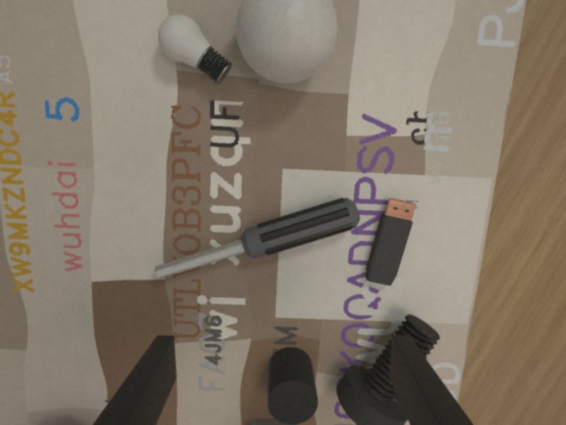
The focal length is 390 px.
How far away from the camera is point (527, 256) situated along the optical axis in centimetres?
21.5

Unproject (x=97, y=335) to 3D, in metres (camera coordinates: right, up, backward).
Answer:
(-0.104, -0.069, -0.217)

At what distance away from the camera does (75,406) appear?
0.744 feet

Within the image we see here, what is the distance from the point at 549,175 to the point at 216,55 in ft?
0.594

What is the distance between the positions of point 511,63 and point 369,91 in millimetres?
71

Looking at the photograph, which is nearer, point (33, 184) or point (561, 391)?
point (33, 184)

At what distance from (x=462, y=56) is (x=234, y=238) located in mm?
146

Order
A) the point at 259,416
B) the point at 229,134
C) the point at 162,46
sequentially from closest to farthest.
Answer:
the point at 162,46 < the point at 229,134 < the point at 259,416

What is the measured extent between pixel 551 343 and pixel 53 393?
0.292 m

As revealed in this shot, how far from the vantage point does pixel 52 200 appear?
7.86 inches

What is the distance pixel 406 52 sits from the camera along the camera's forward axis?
188 mm

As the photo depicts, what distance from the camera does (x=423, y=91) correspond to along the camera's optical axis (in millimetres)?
192

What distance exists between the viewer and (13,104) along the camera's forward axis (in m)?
0.189

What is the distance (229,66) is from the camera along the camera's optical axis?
0.177 meters

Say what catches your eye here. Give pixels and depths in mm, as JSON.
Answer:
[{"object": "plug", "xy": [390, 242], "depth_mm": 201}, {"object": "cap", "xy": [292, 386], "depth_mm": 193}, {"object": "screwdriver", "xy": [276, 235], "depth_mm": 189}, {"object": "ball", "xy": [286, 37], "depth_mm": 146}, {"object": "bulb", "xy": [191, 46], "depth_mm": 169}, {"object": "bolt", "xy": [376, 387], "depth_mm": 200}]

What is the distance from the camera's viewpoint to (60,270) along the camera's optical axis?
0.683 ft

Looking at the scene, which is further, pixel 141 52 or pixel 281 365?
pixel 281 365

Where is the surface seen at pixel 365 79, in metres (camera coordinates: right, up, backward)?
(0.041, 0.066, -0.190)
